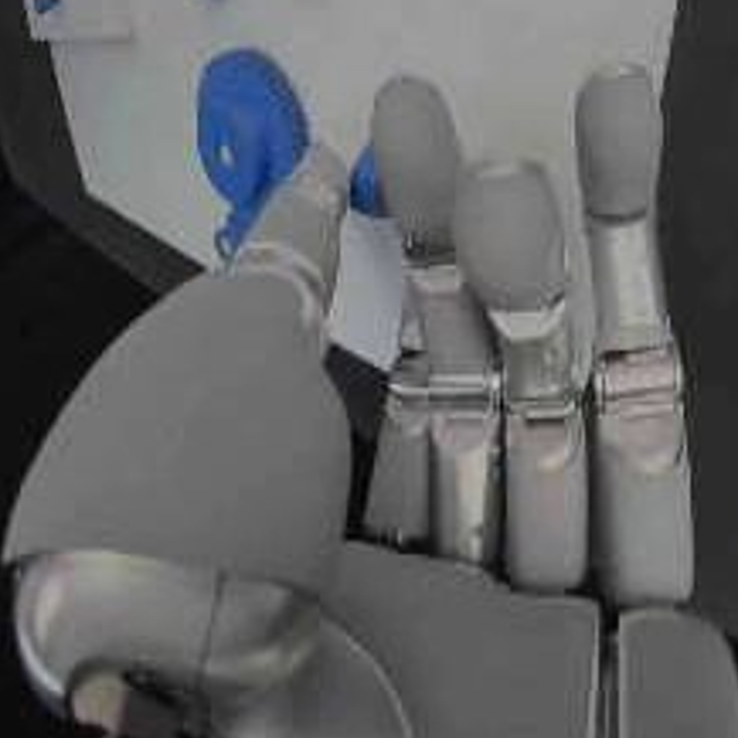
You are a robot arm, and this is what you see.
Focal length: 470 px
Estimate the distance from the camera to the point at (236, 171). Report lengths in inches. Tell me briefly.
I'd estimate 7 inches.
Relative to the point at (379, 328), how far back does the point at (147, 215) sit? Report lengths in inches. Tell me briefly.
The point at (147, 215) is farther by 3 inches.
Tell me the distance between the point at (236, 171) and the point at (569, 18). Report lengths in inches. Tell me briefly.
It comes to 5 inches.
